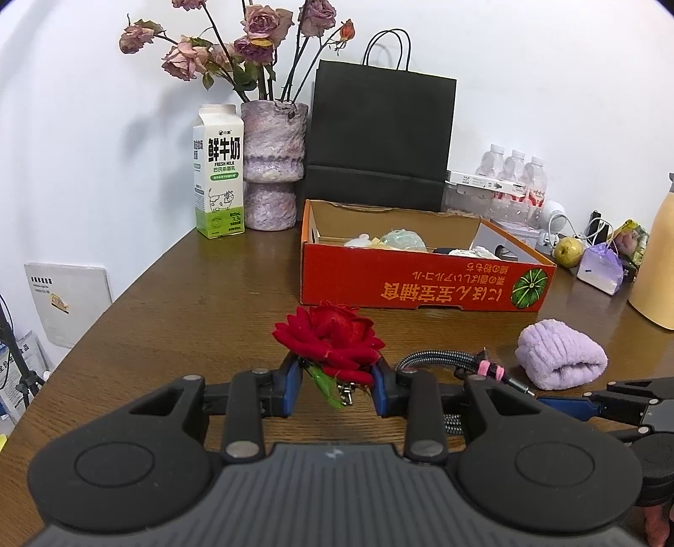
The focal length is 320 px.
Q1. Which is further into the scene, the red fabric rose at pixel 331,337 or the point at 417,156?
A1. The point at 417,156

Q2. What's the range from the camera to the point at 109,215? Round it. Spell it out.
A2. Twenty-five inches

Q3. What distance separates the point at 546,264 from the camera? Round it. Spell it out.
A3. Fourteen inches

Q4. the depth at the point at 292,143? Round it. Spell it out.
A4. Twenty inches

Q5. am i right that the point at 86,341 is further from camera than the point at 333,464
(Y/N)
A5. Y

Q6. Quick one: depth of the point at 181,178? Round it. Spell it out.
A6. Twenty-five inches

Q7. Give me the direct distance from the red fabric rose at pixel 331,337 to the point at 109,215. Round it. Spell it out.
A7. Thirty-two inches

